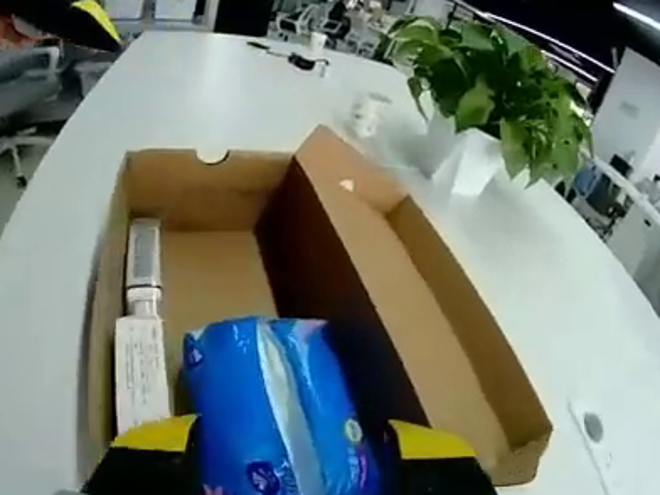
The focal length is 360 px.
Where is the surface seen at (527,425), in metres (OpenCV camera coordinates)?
(0.169, 0.144, 0.236)

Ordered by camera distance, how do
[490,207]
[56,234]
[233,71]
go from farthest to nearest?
[233,71] > [490,207] > [56,234]

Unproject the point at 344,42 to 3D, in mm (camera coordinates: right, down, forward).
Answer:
(314, -3399, 5216)

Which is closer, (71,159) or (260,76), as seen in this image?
(71,159)

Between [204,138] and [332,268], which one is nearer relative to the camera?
[332,268]

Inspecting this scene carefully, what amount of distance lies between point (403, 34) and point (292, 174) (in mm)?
389

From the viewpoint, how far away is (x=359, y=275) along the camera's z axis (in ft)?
0.73

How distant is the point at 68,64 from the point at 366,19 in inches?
202.84

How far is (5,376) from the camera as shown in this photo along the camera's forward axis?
0.16 m

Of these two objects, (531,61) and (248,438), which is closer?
(248,438)

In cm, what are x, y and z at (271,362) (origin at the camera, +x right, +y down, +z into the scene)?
(-3.2, 6.4, 18.9)

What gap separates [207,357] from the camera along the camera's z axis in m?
0.19

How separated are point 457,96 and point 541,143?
15.4cm

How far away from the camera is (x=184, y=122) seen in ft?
1.69

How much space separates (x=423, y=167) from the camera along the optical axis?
2.041ft

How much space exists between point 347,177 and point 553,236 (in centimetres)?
52.0

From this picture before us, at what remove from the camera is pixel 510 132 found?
44.2 cm

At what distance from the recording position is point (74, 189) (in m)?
0.33

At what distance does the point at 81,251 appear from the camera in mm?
268

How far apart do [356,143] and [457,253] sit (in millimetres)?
287

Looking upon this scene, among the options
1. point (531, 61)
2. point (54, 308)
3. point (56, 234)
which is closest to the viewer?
point (54, 308)

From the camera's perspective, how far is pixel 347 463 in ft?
0.52

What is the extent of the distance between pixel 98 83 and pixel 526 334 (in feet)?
2.88
